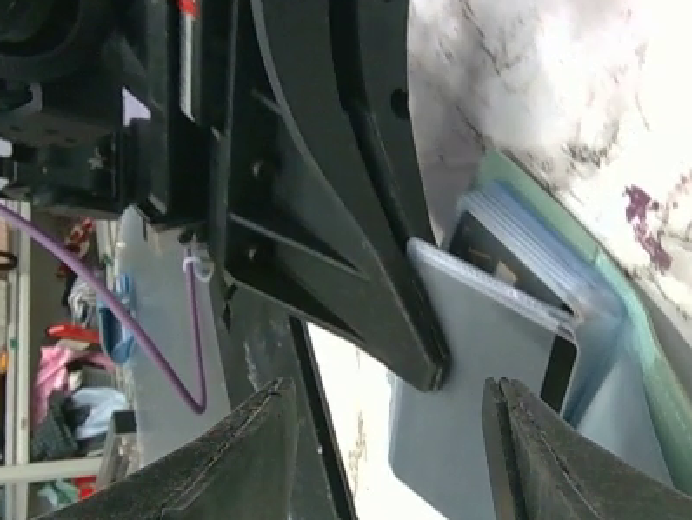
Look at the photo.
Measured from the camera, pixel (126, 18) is 0.234 meters away.
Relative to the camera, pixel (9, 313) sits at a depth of 2.303 meters.
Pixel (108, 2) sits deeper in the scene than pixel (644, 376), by 0.081 meters.
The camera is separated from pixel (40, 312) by 2.414 meters.
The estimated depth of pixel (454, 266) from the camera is 0.185 meters.
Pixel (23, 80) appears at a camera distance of 0.270 meters.
